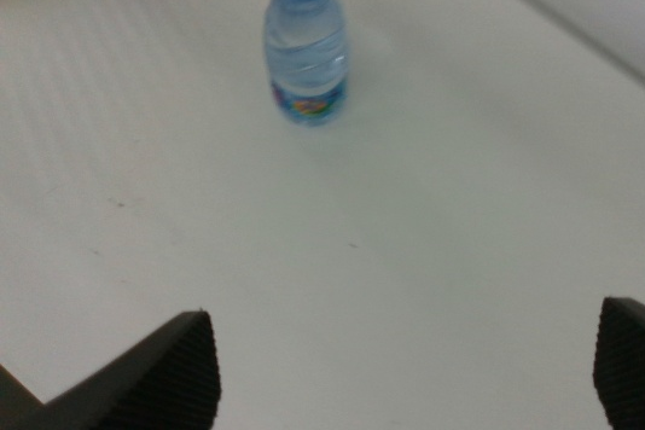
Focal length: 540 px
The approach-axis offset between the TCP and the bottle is 0.31 meters.
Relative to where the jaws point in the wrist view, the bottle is 0.04 meters up.
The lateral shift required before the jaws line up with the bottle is 0.07 meters to the left.
